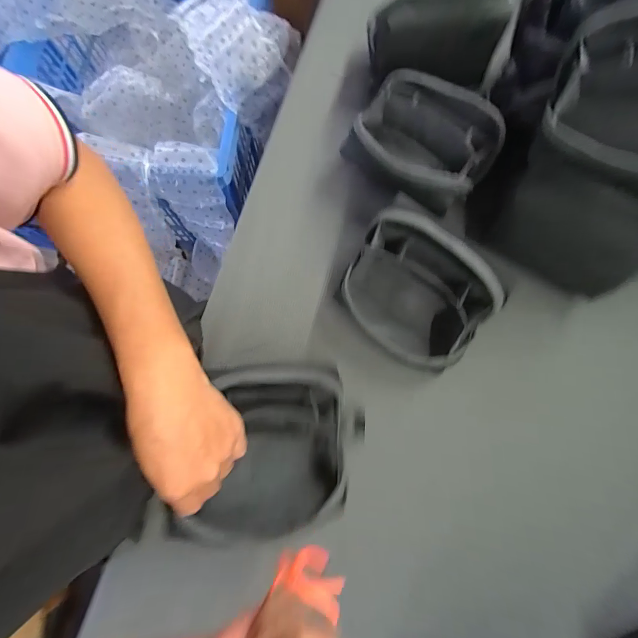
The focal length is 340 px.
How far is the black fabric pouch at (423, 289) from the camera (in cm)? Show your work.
Edges: (372, 221), (492, 316)
True size ≈ 17.2 cm
Size in the image = √((492 − 372)² + (316 − 221)²) = 153 px
Distance = focal length × true size ÷ size in the image = 340 × 17.2 ÷ 153 = 38.2 cm
